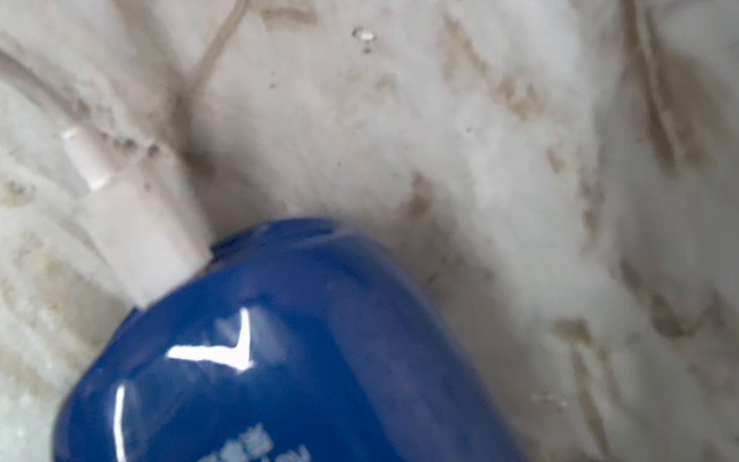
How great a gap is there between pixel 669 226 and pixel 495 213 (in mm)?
29

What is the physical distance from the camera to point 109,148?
3.77 inches

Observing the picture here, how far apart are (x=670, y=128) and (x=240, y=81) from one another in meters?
0.070

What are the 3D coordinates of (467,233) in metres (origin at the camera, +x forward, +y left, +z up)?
(0.106, -0.015, 0.000)

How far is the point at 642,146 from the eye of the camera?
107 millimetres

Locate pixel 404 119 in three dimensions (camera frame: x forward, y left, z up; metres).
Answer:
(0.101, -0.005, 0.017)

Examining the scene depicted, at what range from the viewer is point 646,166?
4.26 inches

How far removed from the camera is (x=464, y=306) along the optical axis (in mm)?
109

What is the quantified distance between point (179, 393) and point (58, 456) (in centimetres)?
1.9

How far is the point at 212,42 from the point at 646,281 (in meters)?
0.079

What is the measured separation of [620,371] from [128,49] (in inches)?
3.71

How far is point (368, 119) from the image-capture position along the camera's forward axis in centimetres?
10.1

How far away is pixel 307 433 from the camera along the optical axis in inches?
3.06

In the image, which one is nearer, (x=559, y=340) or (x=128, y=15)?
(x=128, y=15)

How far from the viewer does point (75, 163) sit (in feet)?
0.312

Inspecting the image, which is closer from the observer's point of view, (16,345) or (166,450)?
(166,450)

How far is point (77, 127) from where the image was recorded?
94 mm

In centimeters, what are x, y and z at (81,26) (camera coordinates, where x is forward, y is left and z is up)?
(9.1, 4.5, 3.0)

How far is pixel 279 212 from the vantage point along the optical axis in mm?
102
